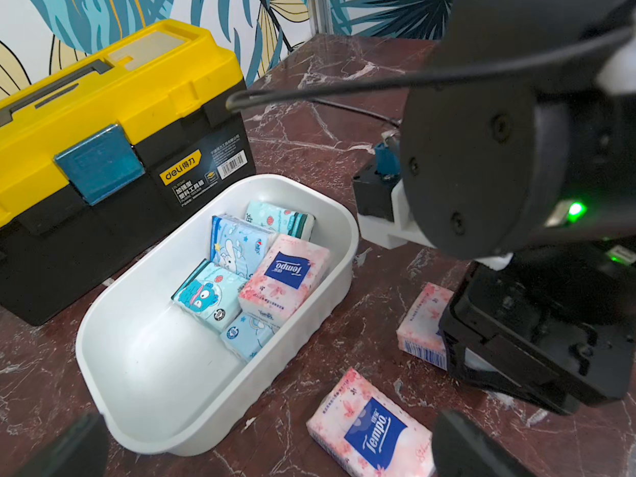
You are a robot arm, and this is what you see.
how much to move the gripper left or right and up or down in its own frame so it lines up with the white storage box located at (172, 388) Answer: 8.7cm left, then 17.1cm down.
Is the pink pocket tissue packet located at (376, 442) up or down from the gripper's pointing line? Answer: Down.
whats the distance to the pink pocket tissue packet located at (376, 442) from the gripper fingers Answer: 16.5cm.
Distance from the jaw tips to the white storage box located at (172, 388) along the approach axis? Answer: 15.4cm.
